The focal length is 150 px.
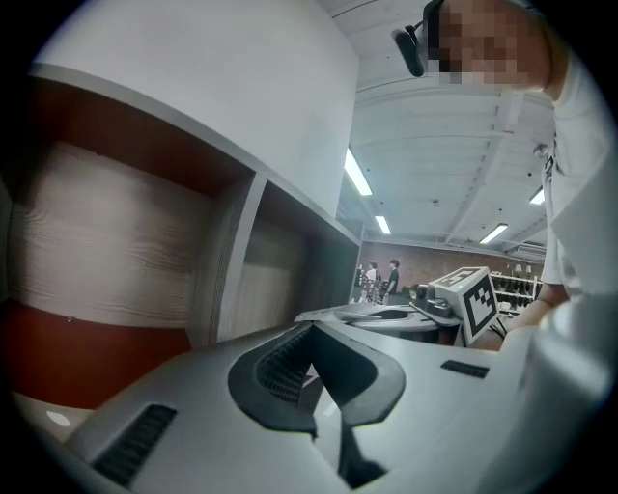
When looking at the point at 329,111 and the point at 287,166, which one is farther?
the point at 329,111

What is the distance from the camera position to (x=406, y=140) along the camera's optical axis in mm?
1423

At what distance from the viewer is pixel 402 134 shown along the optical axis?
1.364 meters

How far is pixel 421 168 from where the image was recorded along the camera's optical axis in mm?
1763

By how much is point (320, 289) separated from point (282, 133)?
372mm

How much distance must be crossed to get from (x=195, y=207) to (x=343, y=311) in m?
0.251

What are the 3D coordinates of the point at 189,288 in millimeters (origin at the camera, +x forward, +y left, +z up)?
(174, 175, -62)

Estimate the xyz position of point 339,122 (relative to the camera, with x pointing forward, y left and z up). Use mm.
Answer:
(459, -117, 486)

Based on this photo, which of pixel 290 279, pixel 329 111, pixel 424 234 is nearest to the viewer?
pixel 290 279

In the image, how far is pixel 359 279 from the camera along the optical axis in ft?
7.659

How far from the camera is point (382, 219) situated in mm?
3201

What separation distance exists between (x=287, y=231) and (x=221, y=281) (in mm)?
229

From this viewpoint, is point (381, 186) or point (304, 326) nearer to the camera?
point (304, 326)

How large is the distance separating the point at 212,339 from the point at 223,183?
15.5cm

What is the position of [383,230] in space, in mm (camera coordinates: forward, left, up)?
(3800, -2081, 465)

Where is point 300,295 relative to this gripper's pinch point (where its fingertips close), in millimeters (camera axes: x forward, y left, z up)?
(260, 30, -76)

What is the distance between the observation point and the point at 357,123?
142.2 cm

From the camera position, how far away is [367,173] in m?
2.319

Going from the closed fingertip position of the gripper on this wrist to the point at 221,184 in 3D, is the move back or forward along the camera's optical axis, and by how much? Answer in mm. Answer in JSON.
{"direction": "forward", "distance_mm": 33}

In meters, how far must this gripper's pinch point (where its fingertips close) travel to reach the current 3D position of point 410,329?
0.107

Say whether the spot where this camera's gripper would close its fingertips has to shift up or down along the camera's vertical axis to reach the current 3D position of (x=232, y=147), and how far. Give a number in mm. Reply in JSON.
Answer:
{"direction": "up", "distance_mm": 128}

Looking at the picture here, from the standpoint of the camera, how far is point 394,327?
0.131 m

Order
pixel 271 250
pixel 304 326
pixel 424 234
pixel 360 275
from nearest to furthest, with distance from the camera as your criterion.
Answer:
1. pixel 304 326
2. pixel 271 250
3. pixel 360 275
4. pixel 424 234

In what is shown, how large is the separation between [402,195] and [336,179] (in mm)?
2906

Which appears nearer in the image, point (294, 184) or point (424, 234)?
point (294, 184)

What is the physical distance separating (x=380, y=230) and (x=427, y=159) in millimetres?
2854

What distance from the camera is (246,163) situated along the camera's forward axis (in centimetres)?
10.1
